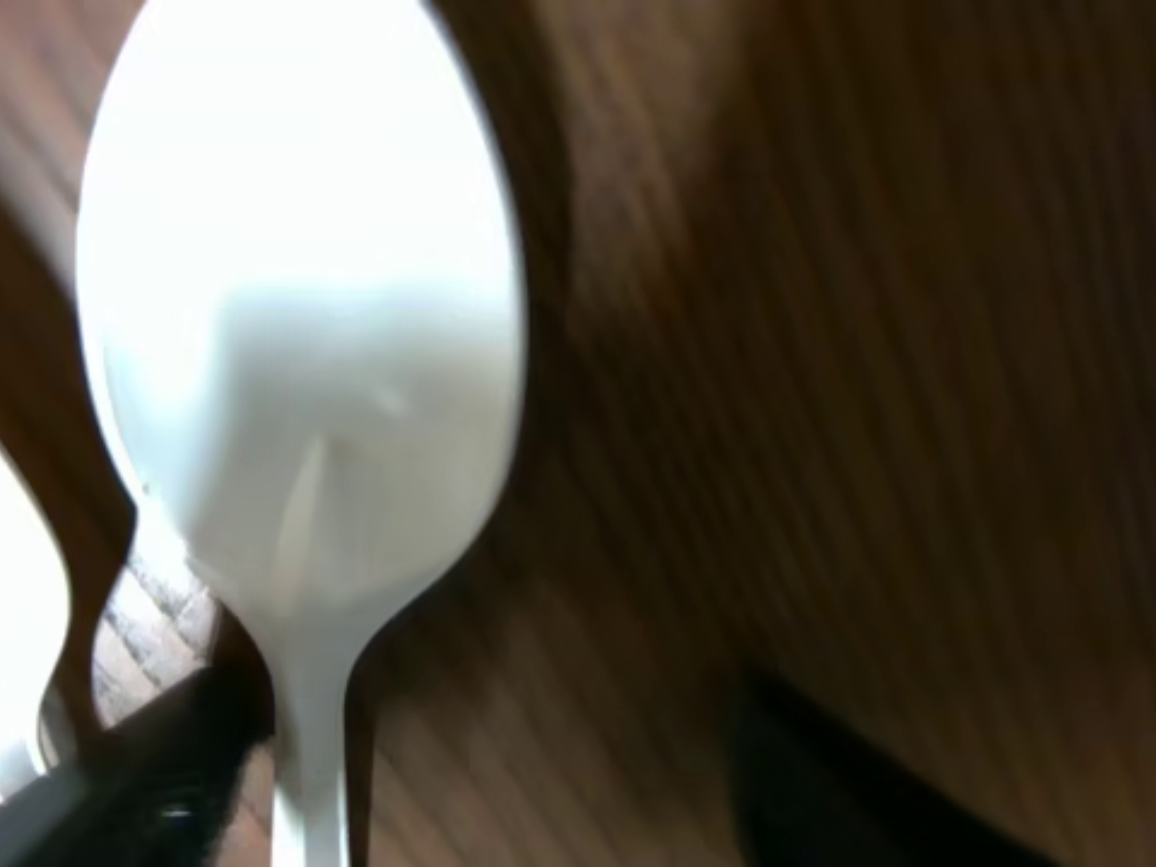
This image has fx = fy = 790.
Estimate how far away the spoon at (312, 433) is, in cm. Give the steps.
Actual span ~ 3.7 cm
Endpoints: (104, 433), (514, 433)
Apparent span = 514 - 104 = 410 px
Depth = focal length * actual span / apparent span = 790 * 3.7 / 410 = 7.1 cm
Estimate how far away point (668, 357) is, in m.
0.079
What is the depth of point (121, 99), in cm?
6.2
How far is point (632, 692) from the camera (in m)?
0.095
